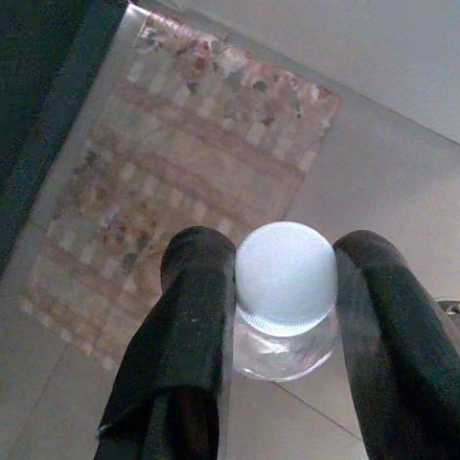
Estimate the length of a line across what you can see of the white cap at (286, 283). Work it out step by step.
Actual size ≈ 2.9 cm
Edge pixels: (281, 222), (291, 335)
Size in the image = √((291 − 281)² + (335 − 222)²) = 113 px
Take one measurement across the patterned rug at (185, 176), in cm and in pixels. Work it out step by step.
Actual size ≈ 64.5 cm
Edge pixels: (100, 360), (244, 52)
Size in the image = √((244 − 100)² + (360 − 52)²) = 340 px
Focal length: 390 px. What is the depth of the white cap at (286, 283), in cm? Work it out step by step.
Distance = focal length × actual size / size in the image = 390 × 2.9 / 113 = 10.0 cm
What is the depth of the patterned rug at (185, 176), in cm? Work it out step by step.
Distance = focal length × actual size / size in the image = 390 × 64.5 / 340 = 74.0 cm
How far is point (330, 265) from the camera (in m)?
0.097
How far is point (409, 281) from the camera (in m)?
0.072
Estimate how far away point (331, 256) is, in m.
0.098
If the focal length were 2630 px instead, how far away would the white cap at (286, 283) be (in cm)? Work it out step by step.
Distance = focal length × actual size / size in the image = 2630 × 2.9 / 113 = 67.5 cm
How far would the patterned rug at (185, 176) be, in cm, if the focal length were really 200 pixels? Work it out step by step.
Distance = focal length × actual size / size in the image = 200 × 64.5 / 340 = 37.9 cm
